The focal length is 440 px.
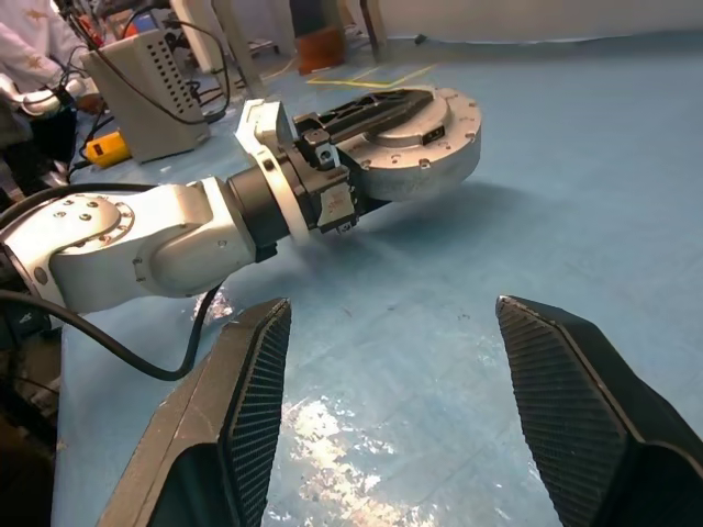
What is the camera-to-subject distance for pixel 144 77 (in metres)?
0.59

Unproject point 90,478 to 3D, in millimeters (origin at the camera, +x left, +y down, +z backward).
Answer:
(116, 99, -197)

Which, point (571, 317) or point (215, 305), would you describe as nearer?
point (571, 317)

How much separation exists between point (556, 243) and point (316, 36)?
778 mm

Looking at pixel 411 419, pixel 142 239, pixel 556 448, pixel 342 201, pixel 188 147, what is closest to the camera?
pixel 556 448

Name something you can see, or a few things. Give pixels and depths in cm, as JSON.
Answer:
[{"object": "lid", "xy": [423, 111], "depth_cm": 25.5}]

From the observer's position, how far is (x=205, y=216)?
0.771ft

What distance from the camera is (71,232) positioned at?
0.696 ft

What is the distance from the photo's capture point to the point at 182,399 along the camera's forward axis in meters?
0.07

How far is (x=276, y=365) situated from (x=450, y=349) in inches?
4.97

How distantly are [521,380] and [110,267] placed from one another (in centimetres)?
20.1

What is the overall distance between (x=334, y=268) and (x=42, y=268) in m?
0.15

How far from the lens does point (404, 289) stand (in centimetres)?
23.8

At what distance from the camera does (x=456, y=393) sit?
0.18 metres

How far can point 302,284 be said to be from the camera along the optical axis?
26.8 centimetres

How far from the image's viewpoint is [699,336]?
16.5 centimetres

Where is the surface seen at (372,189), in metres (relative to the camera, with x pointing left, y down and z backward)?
(-0.016, -0.042, -0.252)

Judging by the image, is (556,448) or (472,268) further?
(472,268)
